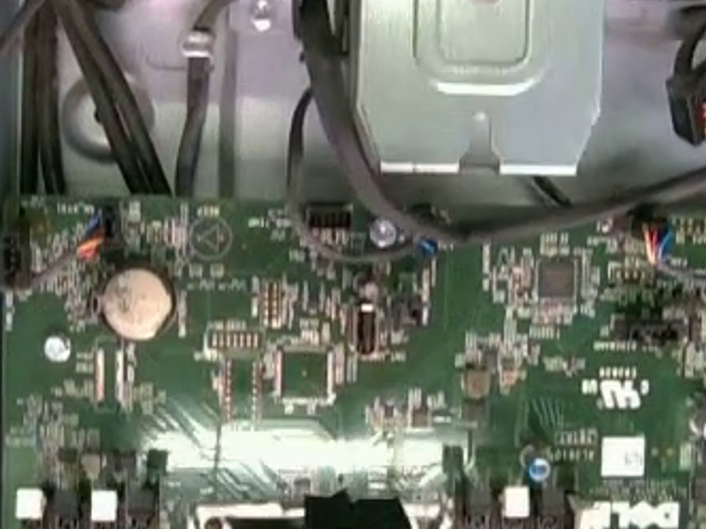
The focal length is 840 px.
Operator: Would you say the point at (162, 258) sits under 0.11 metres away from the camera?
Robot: no
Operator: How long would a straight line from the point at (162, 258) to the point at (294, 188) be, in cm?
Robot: They're about 4.4 centimetres apart.
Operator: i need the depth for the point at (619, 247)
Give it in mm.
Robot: About 257 millimetres.
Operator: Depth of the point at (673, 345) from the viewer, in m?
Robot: 0.261 metres, roughly.
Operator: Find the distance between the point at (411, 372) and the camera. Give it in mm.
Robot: That's 255 millimetres.
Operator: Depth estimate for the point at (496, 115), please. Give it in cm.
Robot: Approximately 16.6 centimetres.
